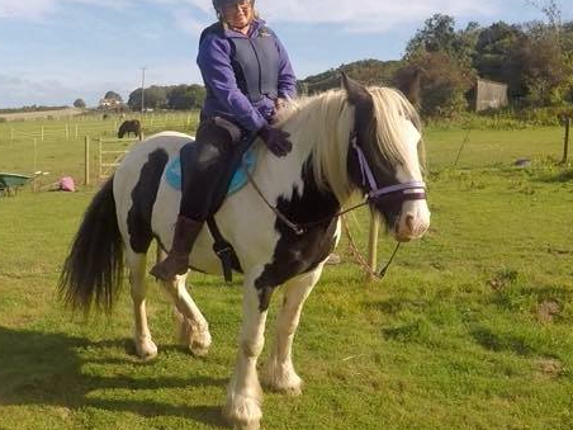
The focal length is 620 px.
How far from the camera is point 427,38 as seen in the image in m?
71.7

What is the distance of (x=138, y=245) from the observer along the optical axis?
4.66m

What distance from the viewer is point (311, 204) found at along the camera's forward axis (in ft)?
11.8

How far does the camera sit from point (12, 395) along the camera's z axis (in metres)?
4.25

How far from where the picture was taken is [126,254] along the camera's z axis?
489cm

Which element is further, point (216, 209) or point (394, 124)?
point (216, 209)

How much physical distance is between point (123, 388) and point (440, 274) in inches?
162

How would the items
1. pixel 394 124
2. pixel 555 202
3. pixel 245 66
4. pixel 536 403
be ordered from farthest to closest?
pixel 555 202 > pixel 536 403 > pixel 245 66 > pixel 394 124

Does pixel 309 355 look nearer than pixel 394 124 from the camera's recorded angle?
No

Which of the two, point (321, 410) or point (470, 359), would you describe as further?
point (470, 359)

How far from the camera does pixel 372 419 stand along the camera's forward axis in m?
4.19

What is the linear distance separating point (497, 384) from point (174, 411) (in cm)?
229

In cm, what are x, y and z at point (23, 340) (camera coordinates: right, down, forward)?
(-223, 106, 518)

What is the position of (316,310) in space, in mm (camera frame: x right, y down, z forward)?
(261, 881, 5996)

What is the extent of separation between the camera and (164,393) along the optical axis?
4.41 metres

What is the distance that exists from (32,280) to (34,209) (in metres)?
7.44

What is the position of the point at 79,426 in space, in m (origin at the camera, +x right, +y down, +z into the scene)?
(-1.31, 1.33, 3.94)

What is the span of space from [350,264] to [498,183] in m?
8.77

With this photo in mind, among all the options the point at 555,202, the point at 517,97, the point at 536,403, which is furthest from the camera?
the point at 517,97

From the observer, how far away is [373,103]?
125 inches

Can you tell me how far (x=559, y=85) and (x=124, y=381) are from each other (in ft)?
135

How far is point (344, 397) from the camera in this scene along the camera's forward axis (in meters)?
4.43

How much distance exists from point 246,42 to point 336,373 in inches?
99.8
